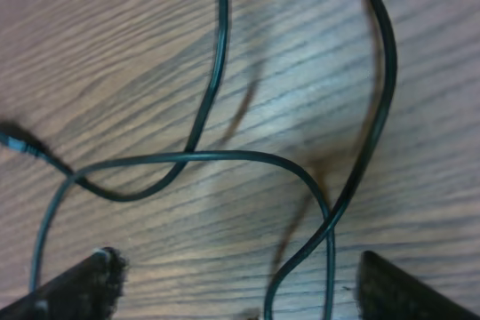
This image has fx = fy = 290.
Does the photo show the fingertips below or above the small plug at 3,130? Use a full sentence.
In the photo, the fingertips are below the small plug at 3,130.

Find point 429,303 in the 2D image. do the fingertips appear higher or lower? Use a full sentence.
The fingertips are higher in the 2D image.

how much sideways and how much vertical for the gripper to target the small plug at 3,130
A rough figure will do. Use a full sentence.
To center the small plug at 3,130 on the tool axis, the gripper moves 172 millimeters to the left and 5 millimeters up.

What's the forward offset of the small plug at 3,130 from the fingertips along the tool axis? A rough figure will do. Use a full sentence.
For the fingertips to be even with the small plug at 3,130, the arm must advance 119 millimeters.

